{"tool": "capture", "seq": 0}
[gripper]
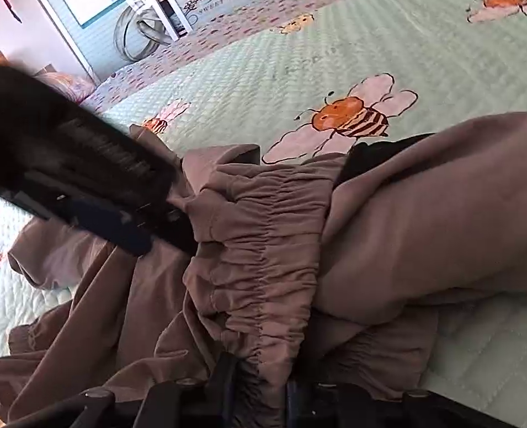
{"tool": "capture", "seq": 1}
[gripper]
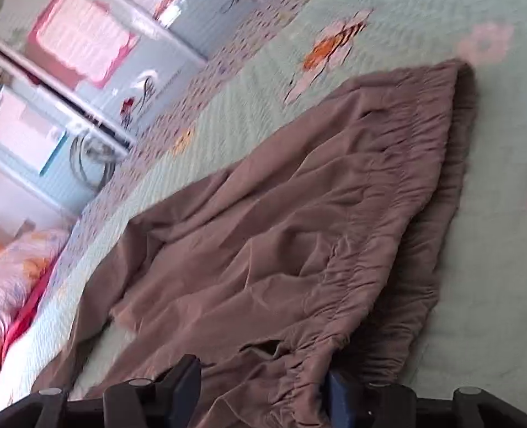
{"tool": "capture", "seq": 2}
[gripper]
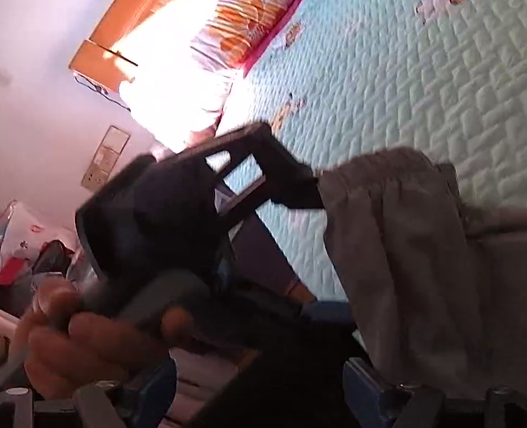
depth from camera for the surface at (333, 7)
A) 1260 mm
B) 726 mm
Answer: B) 726 mm
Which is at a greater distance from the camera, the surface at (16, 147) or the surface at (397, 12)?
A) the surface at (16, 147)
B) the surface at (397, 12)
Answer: A) the surface at (16, 147)
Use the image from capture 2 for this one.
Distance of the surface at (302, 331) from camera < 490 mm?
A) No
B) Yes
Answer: B) Yes
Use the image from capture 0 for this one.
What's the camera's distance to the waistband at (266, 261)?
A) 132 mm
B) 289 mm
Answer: A) 132 mm
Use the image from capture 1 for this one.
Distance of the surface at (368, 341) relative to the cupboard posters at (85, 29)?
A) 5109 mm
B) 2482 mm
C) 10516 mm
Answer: B) 2482 mm
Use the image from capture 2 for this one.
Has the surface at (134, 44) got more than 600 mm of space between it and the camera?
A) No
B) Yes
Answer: B) Yes
